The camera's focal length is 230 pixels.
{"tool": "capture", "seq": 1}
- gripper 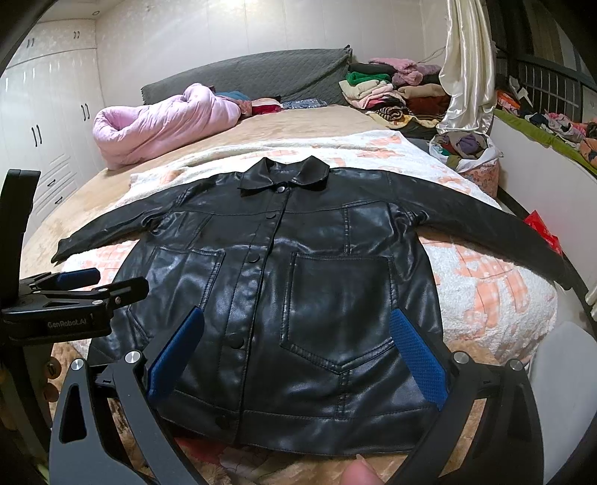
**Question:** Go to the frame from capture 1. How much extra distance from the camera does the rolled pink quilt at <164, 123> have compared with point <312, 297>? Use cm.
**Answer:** About 66.4 centimetres.

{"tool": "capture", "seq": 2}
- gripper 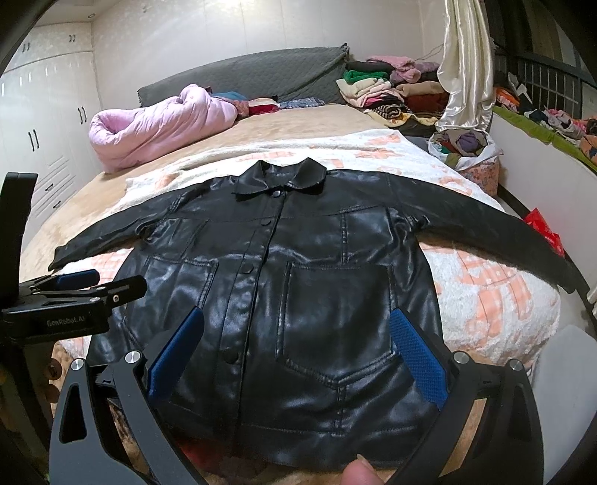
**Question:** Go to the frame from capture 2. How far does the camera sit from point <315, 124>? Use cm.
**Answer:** About 103.1 centimetres.

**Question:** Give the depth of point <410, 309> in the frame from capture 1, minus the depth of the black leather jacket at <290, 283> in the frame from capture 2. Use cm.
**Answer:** -4.7 centimetres.

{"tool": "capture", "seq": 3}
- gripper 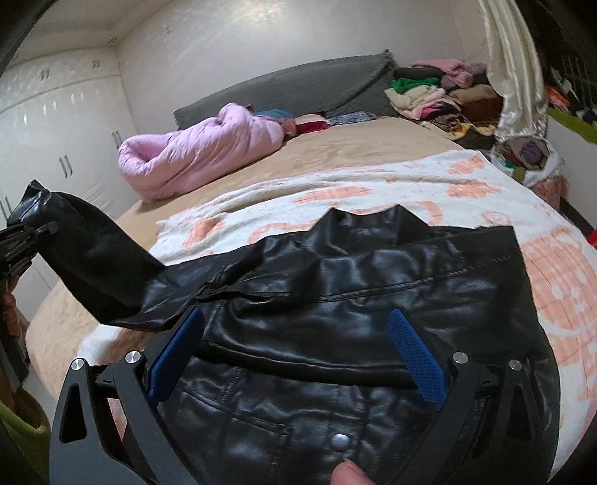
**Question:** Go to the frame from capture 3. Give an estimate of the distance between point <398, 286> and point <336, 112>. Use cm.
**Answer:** About 185.5 centimetres.

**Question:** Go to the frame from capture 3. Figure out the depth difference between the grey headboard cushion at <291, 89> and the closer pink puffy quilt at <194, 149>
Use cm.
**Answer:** About 74.5 centimetres.

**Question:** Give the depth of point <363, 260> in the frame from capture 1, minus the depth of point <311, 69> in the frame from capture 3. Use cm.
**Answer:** -128.6 centimetres.

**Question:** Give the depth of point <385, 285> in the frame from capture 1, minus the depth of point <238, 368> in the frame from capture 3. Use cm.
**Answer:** 3.6 centimetres.

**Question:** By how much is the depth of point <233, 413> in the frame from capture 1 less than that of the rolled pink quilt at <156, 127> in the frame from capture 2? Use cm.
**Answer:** 72.4 centimetres.

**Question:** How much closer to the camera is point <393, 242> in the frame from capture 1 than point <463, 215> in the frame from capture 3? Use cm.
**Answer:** 5.1 centimetres.

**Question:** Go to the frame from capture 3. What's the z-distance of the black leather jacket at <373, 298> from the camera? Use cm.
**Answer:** About 23.6 centimetres.

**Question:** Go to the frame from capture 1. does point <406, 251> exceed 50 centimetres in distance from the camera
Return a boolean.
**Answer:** False

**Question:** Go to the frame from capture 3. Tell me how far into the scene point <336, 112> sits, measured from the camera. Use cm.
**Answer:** About 166.8 centimetres.

